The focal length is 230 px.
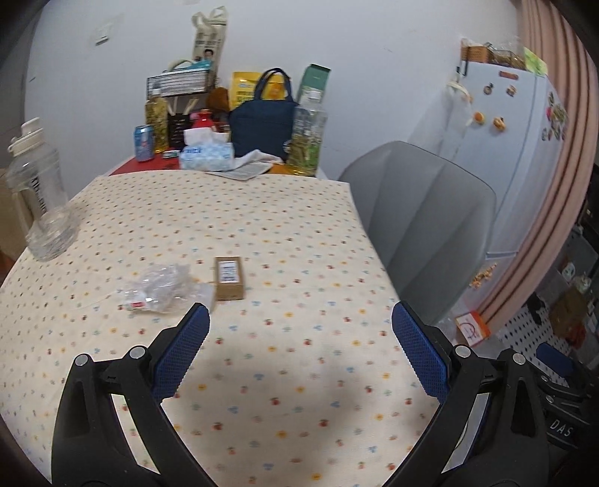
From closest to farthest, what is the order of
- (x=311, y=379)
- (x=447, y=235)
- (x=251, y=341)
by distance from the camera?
(x=311, y=379)
(x=251, y=341)
(x=447, y=235)

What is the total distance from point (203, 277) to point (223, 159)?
0.354 metres

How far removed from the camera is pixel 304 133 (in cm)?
53.9

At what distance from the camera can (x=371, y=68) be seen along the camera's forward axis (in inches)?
30.26

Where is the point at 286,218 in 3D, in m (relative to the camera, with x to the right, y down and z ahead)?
(-0.022, -0.038, 0.406)

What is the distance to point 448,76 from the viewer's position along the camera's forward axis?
76.3 cm

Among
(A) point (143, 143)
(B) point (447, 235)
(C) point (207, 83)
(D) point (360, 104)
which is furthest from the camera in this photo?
(D) point (360, 104)

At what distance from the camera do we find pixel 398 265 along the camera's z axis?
612 millimetres

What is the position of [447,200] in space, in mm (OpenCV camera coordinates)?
(382, -102, 499)

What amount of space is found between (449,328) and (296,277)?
0.913 meters

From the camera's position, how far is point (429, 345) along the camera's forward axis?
7.1cm

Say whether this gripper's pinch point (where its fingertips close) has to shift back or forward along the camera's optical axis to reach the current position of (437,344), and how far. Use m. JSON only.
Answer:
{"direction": "back", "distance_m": 0.060}

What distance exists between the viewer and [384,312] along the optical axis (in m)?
0.264

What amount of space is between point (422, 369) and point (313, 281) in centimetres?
22.3

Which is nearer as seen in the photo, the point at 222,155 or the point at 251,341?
the point at 251,341

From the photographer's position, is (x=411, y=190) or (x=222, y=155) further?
(x=411, y=190)

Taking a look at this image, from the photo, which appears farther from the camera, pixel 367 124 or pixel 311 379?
pixel 367 124

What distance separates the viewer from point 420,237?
55.6 centimetres

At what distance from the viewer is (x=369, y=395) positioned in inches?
6.89

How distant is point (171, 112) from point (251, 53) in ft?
1.294

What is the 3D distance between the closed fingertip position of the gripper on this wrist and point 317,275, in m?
0.173

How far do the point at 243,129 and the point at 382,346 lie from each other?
61.5cm

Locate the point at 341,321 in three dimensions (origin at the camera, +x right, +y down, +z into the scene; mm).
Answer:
(47, 92, 246)

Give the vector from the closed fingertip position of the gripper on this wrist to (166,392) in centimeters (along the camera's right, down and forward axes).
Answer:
(-4.7, 1.9, -7.3)

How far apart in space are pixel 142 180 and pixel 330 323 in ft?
1.728

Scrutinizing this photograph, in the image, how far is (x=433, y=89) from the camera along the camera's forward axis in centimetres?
81.9

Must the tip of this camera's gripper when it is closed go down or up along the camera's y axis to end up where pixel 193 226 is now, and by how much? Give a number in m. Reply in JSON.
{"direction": "up", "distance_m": 0.057}
